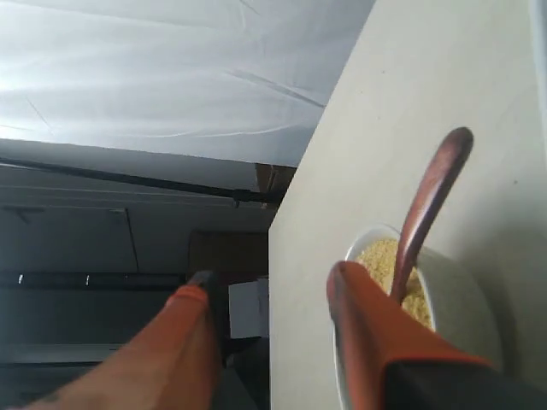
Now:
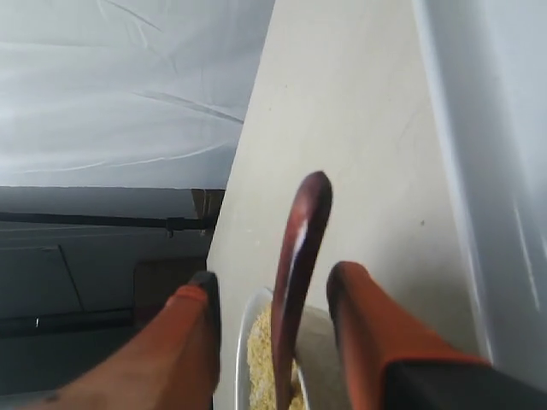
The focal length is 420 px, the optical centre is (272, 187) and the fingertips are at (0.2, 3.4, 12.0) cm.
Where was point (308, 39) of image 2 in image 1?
[412, 32]
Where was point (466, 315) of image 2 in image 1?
out of view
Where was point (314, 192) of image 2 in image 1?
[459, 141]
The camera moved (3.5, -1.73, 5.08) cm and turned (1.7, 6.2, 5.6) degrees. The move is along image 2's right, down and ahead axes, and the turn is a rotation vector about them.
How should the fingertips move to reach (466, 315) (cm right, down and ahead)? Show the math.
In image 1: out of view, so can't triangulate
Depth ≈ 13.9 cm
Right of the camera = (x − centre x) × depth / focal length = (466 − 272) × 13.9 / 420 = 6.4 cm
Down from the camera = (y − centre y) × depth / focal length = (315 − 187) × 13.9 / 420 = 4.2 cm
Offset = (right, down, depth) − fingertips = (6.4, 4.2, 13.9) − (0.2, 3.4, 12.0) = (6.2, 0.8, 1.9) cm
Would closing now pinch that exact spot? no
